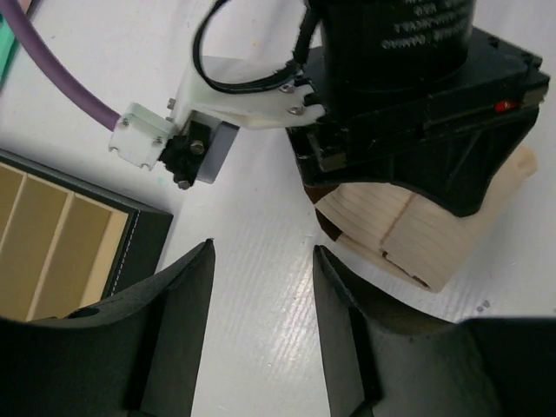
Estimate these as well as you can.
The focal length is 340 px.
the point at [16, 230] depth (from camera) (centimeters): 30
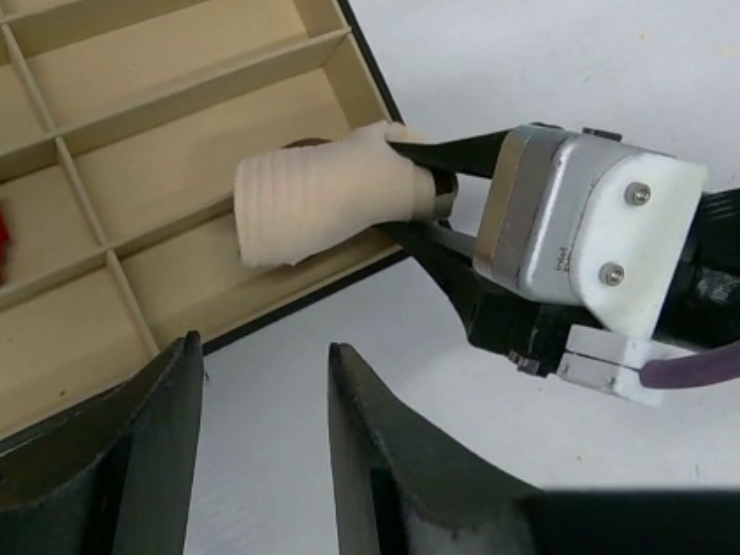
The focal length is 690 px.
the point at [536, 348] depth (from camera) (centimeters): 18
